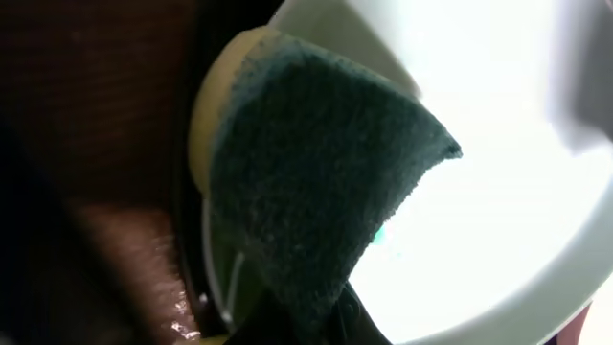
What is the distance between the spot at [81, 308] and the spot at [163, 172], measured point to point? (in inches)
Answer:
2.1 in
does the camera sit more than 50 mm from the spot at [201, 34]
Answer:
Yes
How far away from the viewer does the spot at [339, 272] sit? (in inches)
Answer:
2.8 in
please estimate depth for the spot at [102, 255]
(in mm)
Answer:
94 mm
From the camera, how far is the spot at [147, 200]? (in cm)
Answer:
9.3 cm
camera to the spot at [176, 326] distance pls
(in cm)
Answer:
11.1 cm
